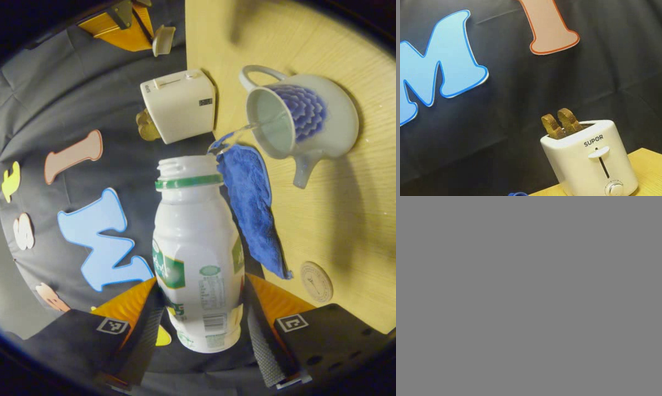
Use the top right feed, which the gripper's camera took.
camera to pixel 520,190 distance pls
50.7 centimetres
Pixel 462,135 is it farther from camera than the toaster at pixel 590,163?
Yes
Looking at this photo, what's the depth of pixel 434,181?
49.6 centimetres
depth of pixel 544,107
55.2 centimetres
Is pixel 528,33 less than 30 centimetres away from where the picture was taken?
No
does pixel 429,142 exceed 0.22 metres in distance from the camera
Yes
